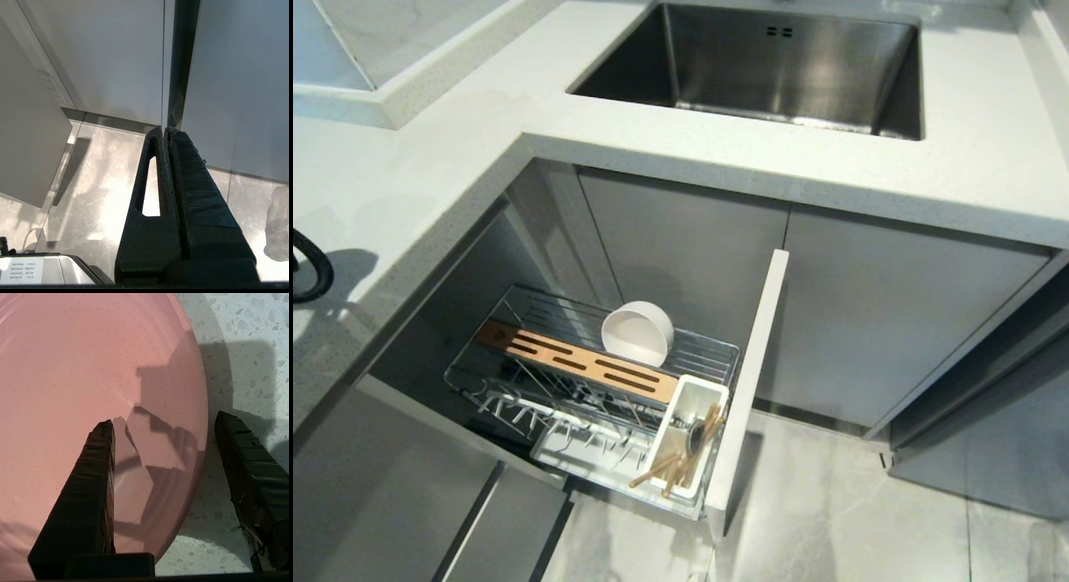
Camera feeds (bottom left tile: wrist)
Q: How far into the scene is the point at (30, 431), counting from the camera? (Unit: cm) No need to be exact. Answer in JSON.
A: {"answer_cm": 19}
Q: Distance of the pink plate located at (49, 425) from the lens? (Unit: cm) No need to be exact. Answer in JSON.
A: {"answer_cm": 18}
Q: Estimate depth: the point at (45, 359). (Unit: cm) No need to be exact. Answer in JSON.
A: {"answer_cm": 18}
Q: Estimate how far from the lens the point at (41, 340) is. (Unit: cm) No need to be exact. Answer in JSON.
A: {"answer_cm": 17}
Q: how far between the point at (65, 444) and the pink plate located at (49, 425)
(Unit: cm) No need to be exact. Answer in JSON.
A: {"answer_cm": 2}
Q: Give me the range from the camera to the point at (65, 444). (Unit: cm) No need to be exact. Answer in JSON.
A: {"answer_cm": 18}
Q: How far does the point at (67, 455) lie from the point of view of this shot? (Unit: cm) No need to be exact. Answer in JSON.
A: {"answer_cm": 18}
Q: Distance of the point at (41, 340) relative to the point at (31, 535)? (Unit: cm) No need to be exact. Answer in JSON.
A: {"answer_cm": 14}
